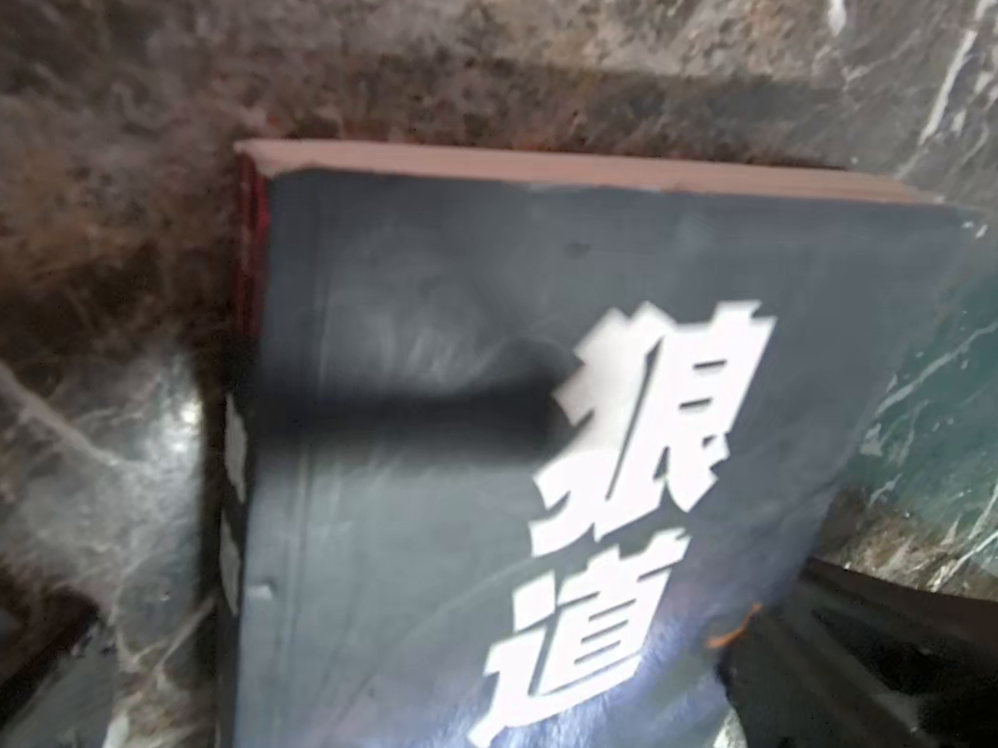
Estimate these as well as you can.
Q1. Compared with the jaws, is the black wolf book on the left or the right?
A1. Right

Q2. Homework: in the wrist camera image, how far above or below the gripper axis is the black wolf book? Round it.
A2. 3 centimetres up

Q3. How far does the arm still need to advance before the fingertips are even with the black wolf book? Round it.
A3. 2 centimetres

